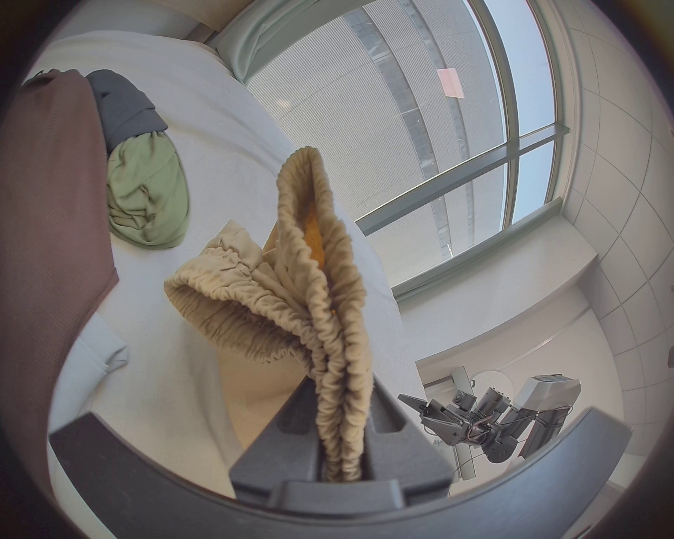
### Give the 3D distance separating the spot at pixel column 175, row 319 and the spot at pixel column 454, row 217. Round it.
Approximately 1.9 meters

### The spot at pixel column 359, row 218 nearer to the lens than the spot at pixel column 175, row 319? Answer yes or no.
No

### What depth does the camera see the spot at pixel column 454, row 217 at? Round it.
Approximately 1.5 meters

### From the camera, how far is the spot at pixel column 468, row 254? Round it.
Approximately 1.7 meters

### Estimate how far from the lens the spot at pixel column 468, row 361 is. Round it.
Approximately 1.8 meters

